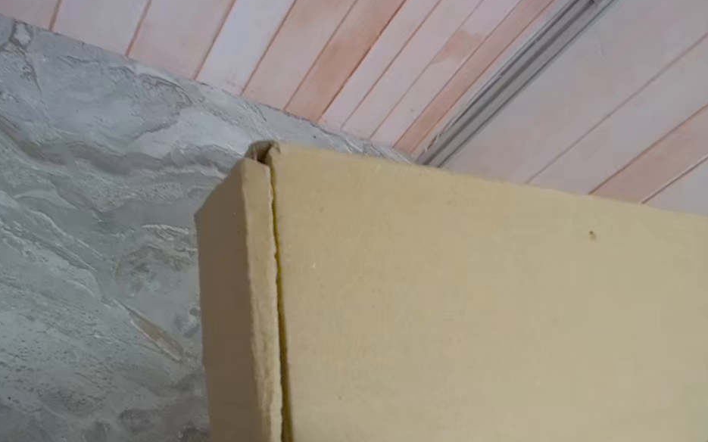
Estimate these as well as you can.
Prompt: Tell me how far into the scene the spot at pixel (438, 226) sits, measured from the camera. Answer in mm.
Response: Looks like 176 mm.

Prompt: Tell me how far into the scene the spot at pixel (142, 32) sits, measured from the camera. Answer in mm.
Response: Looks like 511 mm.

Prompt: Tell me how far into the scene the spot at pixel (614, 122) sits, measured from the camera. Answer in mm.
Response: Looks like 800 mm.

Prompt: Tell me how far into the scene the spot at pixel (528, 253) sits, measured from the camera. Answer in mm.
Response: Looks like 200 mm.

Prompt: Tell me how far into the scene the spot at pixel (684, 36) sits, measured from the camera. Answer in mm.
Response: Looks like 762 mm.

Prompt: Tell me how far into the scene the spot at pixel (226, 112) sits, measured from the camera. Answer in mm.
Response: Looks like 574 mm.

